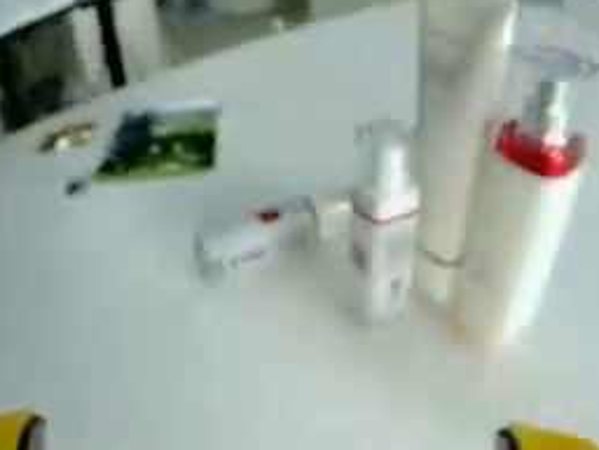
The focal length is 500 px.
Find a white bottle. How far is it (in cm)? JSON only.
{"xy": [384, 228], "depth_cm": 24.0}
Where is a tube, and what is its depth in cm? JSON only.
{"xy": [466, 22], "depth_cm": 20.8}
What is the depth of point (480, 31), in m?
0.20
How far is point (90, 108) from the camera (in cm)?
61.0
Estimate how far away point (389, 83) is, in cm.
59.6
